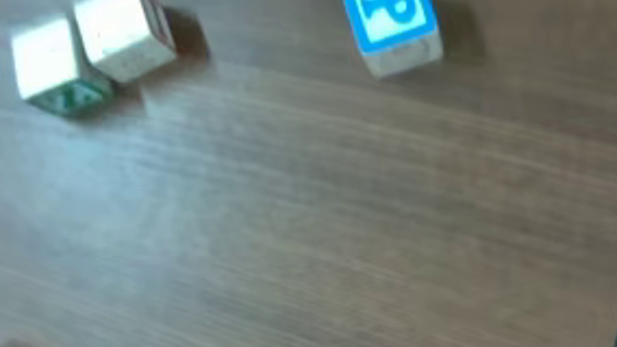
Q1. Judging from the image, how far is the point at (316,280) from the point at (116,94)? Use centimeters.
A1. 12.5 cm.

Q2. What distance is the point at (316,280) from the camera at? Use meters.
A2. 0.280 m.

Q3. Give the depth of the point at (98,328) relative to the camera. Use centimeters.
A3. 30.0 cm.

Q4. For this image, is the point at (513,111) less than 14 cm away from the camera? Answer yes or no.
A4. No.

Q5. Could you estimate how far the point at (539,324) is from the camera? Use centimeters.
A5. 25.8 cm.

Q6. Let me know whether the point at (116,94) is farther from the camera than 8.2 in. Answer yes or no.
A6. Yes.

